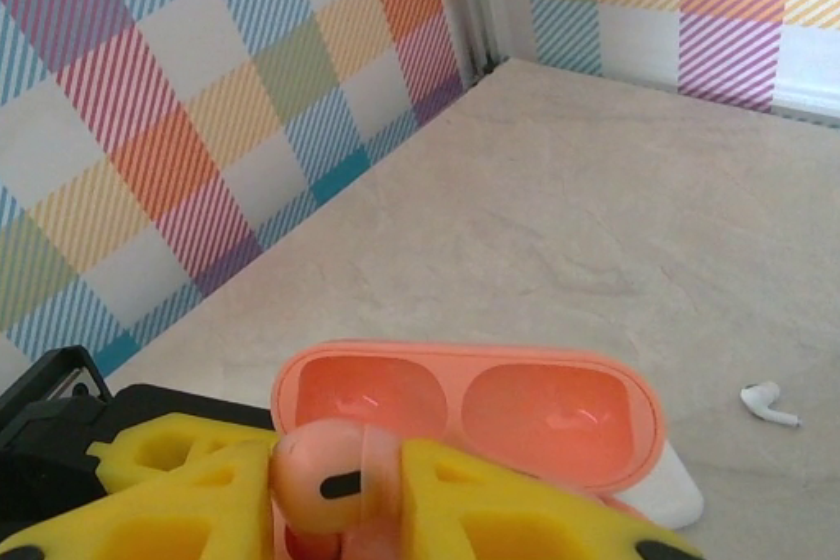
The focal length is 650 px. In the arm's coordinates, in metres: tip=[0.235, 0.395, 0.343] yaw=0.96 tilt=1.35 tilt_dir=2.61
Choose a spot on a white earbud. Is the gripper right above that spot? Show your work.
White earbud: at (757, 396)
Where the gripper would land: (335, 477)
Gap right in the picture ≈ 0.171 m
Gap up in the picture ≈ 0.194 m
Picture right, in the arm's axes = (cos(yaw), sin(yaw)) = (cos(0.96), sin(0.96)) = (0.574, 0.819)
Picture up, in the arm's axes = (-sin(yaw), cos(yaw)) = (-0.819, 0.574)
Move = gap right × picture right + gap up × picture up = 0.171 × (0.574, 0.819) + 0.194 × (-0.819, 0.574) = (-0.061, 0.251) m
Target = tip + move = (0.235, 0.395) + (-0.061, 0.251) = (0.174, 0.646) m
Length of the move = √((-0.061)² + 0.251²) = 0.258 m
Lined up (within 0.02 m)? 0.258 ≥ 0.02, so no
